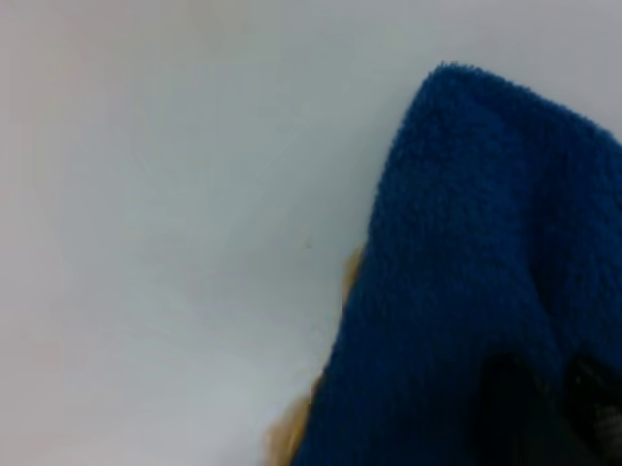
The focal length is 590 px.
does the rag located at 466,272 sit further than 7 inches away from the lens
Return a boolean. false
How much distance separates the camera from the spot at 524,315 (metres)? approx. 0.130 metres
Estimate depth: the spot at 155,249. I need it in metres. approx. 0.138 metres
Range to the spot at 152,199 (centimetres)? approx. 13.7 centimetres
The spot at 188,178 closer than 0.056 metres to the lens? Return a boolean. false
